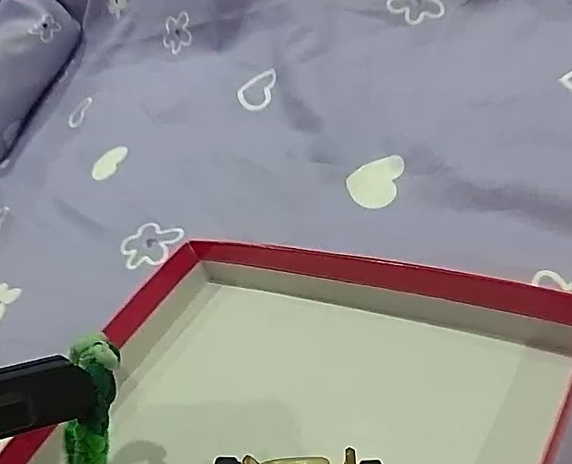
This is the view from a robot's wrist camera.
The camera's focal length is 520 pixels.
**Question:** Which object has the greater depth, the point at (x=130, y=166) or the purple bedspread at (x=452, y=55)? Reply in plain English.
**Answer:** The point at (x=130, y=166), it's more distant.

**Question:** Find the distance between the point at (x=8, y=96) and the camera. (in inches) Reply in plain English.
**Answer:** I'd say 22.3 in.

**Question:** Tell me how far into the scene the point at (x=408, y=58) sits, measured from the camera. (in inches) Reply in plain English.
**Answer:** 13.2 in.

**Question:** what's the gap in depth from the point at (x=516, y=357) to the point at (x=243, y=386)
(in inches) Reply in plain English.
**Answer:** It's 1.6 in deeper.

